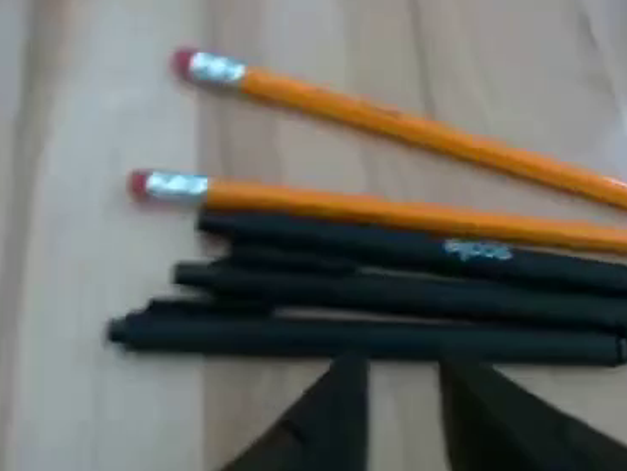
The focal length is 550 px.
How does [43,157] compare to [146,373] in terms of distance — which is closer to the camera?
[146,373]

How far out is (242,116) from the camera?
163 mm

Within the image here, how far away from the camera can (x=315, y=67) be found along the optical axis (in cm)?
17.4

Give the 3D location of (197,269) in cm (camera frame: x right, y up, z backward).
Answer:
(-2.9, -0.9, -13.8)

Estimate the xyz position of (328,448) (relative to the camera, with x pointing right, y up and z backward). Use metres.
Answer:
(0.002, -0.026, -0.065)

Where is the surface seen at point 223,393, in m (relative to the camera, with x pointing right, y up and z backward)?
(-0.021, -0.038, -0.130)

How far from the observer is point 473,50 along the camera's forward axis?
7.33 inches

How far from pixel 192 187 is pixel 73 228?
31 mm

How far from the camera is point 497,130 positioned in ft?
0.568

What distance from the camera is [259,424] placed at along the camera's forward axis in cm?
12.8

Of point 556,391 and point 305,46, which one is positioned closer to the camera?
point 556,391

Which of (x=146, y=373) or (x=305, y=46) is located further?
(x=305, y=46)

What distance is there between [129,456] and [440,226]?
9.6cm

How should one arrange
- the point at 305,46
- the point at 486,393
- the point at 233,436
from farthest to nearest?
the point at 305,46, the point at 233,436, the point at 486,393

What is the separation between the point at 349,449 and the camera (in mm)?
67

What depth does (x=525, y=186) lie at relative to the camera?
16.5 centimetres

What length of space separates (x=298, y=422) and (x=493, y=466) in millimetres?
28

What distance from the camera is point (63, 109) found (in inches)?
6.17

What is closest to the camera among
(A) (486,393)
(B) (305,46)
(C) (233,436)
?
(A) (486,393)

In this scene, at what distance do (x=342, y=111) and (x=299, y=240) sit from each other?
0.144 ft

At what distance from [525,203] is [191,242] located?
0.098 meters

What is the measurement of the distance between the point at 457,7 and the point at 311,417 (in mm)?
167

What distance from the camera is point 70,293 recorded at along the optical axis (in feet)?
0.445
